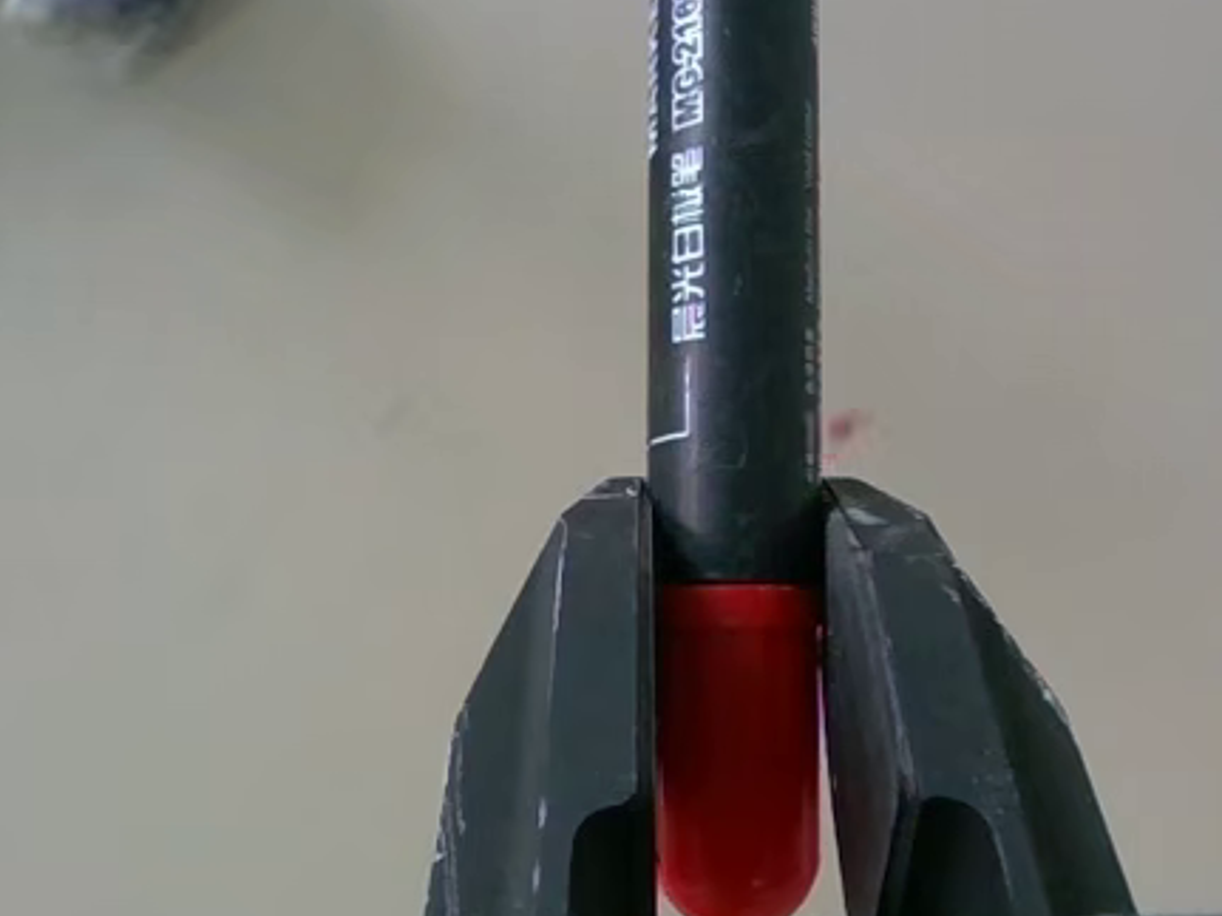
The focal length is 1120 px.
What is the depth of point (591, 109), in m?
0.189
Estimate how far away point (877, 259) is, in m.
0.195
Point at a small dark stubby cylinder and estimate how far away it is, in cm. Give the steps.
Location: (735, 177)
Endpoints: (650, 178), (817, 178)
Apparent size = 817 - 650 = 167 px
Actual size: about 1.7 cm
Distance from the camera = focal length * actual size / apparent size = 1120 * 1.7 / 167 = 11.4 cm
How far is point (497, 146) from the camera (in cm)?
18.6
